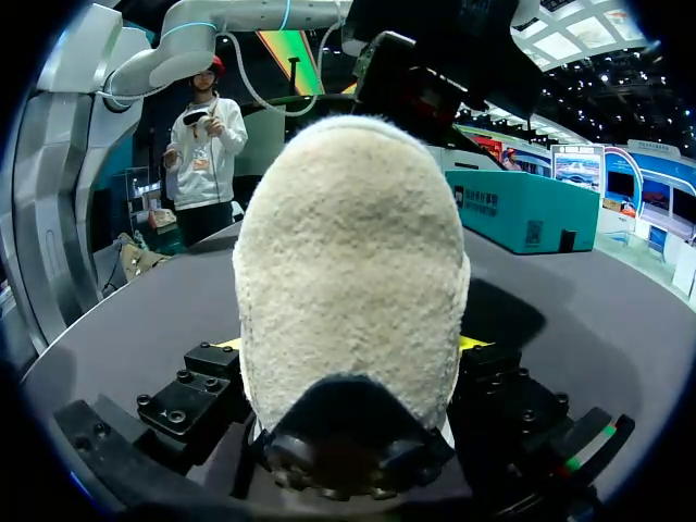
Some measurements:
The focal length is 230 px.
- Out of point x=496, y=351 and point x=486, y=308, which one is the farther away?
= point x=486, y=308
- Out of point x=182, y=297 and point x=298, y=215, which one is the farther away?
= point x=182, y=297
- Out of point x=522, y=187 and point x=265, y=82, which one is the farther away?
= point x=265, y=82
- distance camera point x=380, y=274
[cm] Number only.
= 5.5
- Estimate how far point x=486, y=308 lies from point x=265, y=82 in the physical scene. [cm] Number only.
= 485.7
